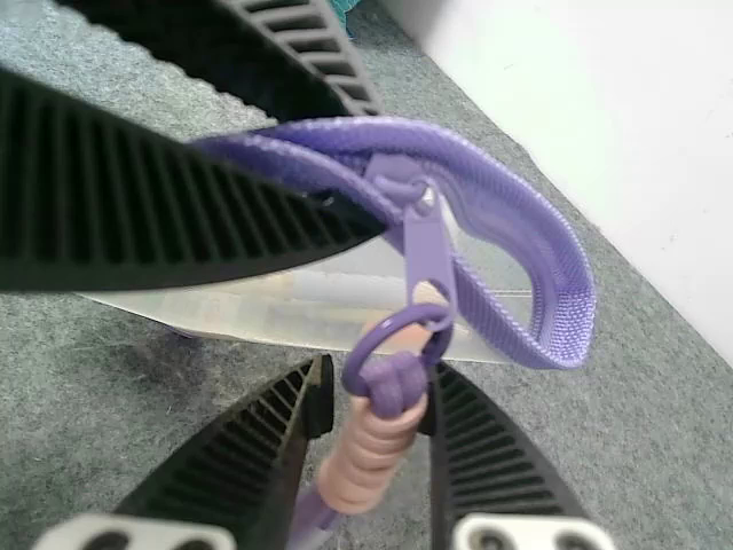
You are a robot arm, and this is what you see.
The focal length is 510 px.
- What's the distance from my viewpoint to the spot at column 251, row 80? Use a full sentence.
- In this image, the depth of the spot at column 251, row 80 is roughly 7.9cm.
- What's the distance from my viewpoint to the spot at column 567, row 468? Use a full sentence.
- In this image, the depth of the spot at column 567, row 468 is roughly 31.4cm.
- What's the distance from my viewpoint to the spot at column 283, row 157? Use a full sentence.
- In this image, the depth of the spot at column 283, row 157 is roughly 7.8cm.
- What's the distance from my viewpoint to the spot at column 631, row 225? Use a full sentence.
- In this image, the depth of the spot at column 631, row 225 is roughly 46.1cm.
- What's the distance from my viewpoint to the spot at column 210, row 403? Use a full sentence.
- In this image, the depth of the spot at column 210, row 403 is roughly 26.4cm.
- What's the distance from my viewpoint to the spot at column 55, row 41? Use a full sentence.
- In this image, the depth of the spot at column 55, row 41 is roughly 38.6cm.
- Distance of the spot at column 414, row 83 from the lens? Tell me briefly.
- The depth at the spot at column 414, row 83 is 53.4cm.
